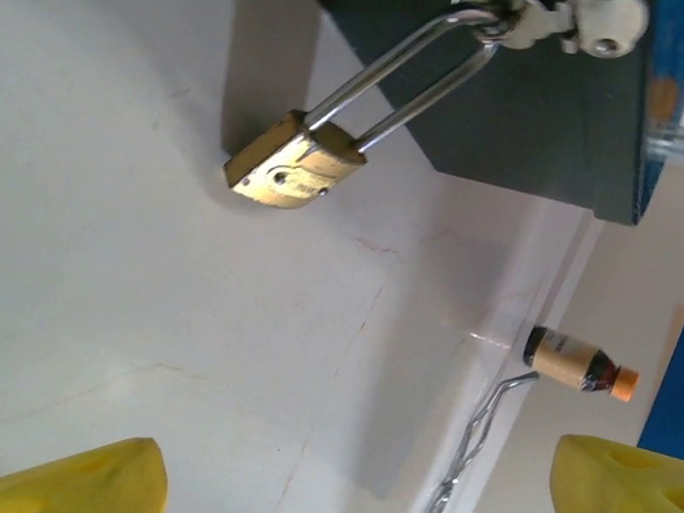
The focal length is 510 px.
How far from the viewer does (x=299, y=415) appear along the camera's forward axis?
20.5 centimetres

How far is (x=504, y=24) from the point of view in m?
0.11

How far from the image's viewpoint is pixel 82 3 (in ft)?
0.32

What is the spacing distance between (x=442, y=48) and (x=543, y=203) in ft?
0.96

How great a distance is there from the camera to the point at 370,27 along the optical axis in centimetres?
14.5

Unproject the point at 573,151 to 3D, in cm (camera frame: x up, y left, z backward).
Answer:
(3.2, -7.1, -15.7)

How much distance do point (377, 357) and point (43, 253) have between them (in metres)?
0.17

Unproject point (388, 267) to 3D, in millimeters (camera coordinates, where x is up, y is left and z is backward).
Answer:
(-5, -21, -226)

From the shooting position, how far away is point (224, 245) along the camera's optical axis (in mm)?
144

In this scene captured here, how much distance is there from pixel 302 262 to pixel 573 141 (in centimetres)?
9.3

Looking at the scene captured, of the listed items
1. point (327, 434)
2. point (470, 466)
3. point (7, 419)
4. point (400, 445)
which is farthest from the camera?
point (470, 466)

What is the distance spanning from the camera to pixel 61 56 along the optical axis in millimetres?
97

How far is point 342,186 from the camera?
0.590 ft

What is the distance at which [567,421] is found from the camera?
0.64 meters

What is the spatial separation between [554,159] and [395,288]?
9.5cm

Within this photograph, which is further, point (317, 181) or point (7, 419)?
point (317, 181)

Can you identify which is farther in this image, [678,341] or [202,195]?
[678,341]
